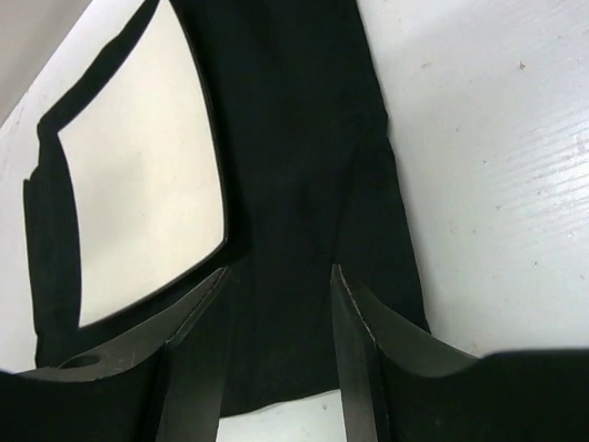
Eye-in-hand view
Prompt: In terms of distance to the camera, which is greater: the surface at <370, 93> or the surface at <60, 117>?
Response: the surface at <60, 117>

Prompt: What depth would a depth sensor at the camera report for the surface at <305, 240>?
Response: 10.1 inches

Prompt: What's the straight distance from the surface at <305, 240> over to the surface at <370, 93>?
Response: 3.5 inches

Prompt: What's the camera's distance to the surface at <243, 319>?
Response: 11.2 inches

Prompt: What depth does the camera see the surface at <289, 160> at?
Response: 10.6 inches

